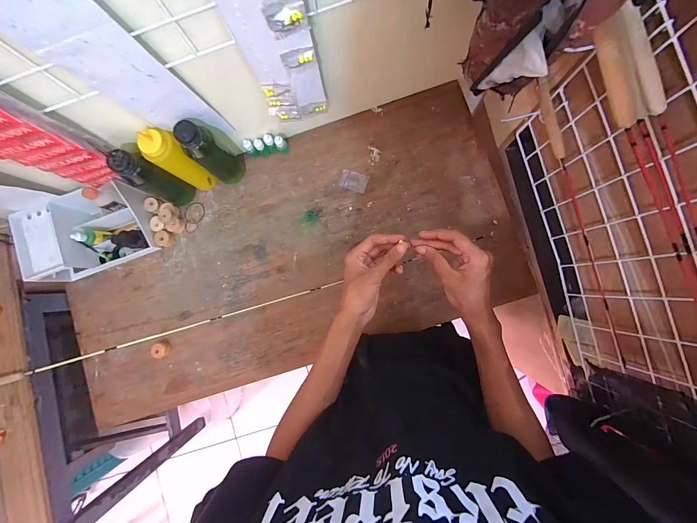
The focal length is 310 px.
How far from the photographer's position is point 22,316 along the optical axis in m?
0.64

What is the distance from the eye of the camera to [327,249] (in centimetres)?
68.9

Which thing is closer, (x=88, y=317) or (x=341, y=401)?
(x=341, y=401)

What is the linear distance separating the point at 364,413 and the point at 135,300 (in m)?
0.60

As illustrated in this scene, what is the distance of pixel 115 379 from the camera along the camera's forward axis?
0.70 meters

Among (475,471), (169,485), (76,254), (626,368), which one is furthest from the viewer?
(169,485)

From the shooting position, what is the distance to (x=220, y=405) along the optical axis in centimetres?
133.1

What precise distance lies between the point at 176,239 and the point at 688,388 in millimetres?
914

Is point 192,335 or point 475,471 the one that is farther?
point 192,335

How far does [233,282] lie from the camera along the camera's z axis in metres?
0.69

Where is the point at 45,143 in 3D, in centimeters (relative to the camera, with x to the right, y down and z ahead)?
(-44.9, -17.4, 46.2)

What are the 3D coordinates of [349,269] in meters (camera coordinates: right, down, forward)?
(0.001, 0.012, 0.456)

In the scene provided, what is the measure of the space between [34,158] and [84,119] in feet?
0.33

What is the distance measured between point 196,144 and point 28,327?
0.53 meters

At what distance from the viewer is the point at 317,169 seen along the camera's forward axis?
0.70m

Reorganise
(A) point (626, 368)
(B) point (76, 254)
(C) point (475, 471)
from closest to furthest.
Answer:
(C) point (475, 471)
(A) point (626, 368)
(B) point (76, 254)

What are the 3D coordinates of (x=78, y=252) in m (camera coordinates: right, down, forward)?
(-0.567, -0.018, 0.656)

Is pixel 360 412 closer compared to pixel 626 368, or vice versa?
pixel 360 412

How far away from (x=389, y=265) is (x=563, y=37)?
0.32 metres

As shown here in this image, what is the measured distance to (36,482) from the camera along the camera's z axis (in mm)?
608

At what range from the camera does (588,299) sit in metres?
0.58

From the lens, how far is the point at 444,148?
2.230 feet

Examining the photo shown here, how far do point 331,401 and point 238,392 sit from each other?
1114mm
